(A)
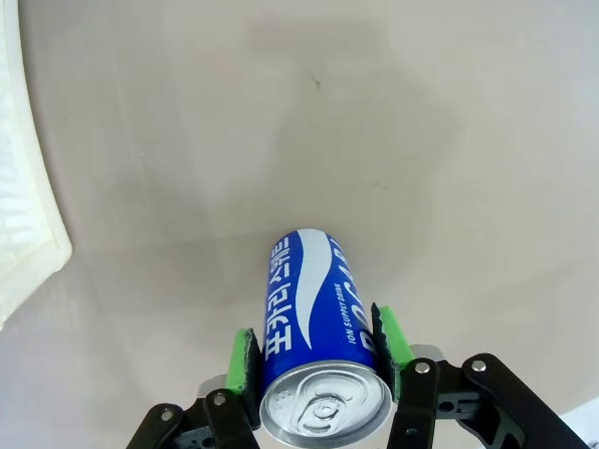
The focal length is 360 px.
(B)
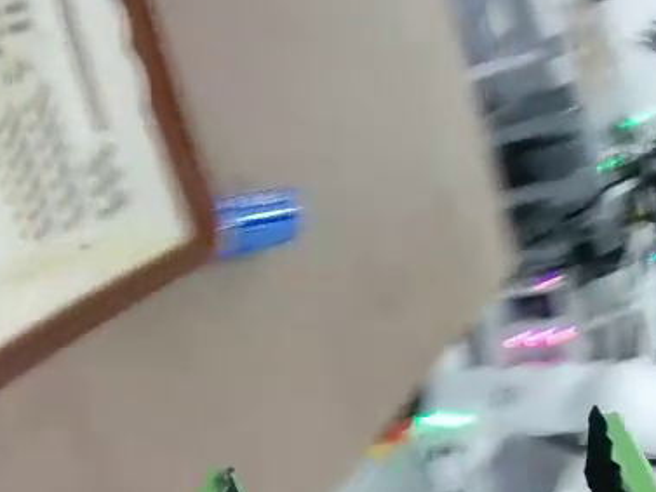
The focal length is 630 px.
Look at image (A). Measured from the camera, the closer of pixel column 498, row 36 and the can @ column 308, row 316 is the can @ column 308, row 316.
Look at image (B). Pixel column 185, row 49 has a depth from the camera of 538 mm.
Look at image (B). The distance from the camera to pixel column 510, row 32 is 3381 mm.
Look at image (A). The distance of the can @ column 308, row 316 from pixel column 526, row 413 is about 83 mm.
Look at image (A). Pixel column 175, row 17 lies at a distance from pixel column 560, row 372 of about 481 mm.
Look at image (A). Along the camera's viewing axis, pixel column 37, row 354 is 274 mm out.
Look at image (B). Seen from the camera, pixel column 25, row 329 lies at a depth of 212 mm.
